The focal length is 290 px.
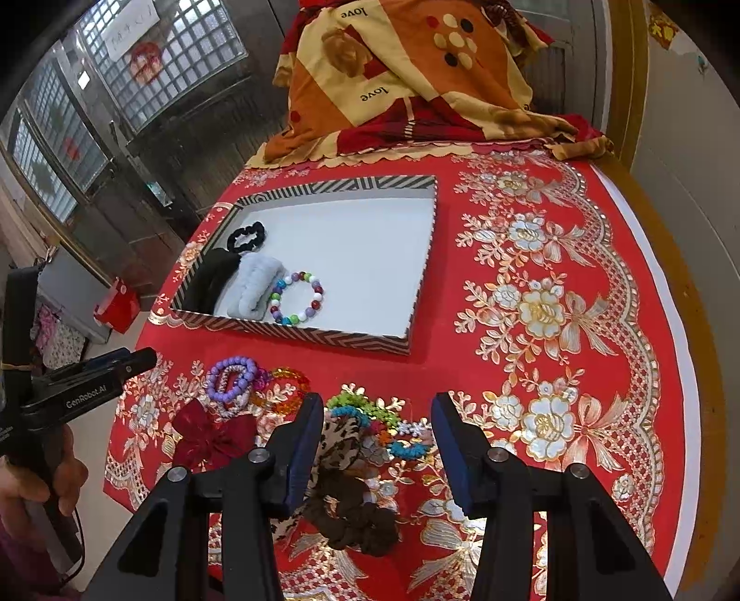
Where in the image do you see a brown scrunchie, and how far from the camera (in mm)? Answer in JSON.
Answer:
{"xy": [356, 518], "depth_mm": 176}

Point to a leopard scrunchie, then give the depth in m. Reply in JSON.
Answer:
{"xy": [340, 442], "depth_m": 0.184}

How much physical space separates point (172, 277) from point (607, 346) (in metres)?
0.618

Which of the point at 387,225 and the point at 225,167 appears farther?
the point at 225,167

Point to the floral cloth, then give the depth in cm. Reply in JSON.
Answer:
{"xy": [555, 301], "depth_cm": 24.1}

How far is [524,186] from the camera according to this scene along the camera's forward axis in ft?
1.086

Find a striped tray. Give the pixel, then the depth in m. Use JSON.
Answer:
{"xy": [296, 333], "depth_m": 0.261}

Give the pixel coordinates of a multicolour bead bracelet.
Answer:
(299, 298)

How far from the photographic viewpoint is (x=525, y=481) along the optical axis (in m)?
0.062

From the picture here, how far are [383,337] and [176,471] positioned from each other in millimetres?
176

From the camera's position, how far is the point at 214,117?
0.640 metres

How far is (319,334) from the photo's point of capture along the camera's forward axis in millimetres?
249

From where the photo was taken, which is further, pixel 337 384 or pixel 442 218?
pixel 442 218

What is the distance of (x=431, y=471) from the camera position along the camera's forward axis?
199 millimetres

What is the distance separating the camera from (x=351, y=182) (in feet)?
1.157

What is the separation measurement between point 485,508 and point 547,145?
21.85 inches

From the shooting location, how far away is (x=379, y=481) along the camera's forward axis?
0.204 m

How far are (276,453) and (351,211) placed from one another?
1.149 ft

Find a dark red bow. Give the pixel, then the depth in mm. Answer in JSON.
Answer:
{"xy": [208, 437], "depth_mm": 234}

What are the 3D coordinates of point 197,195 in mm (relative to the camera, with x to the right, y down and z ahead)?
(-761, -574, 969)

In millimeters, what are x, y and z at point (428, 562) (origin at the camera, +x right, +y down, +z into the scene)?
(42, 180, 161)

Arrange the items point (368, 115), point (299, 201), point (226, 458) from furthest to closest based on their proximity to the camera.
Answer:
point (368, 115), point (299, 201), point (226, 458)

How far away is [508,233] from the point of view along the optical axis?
29.4cm
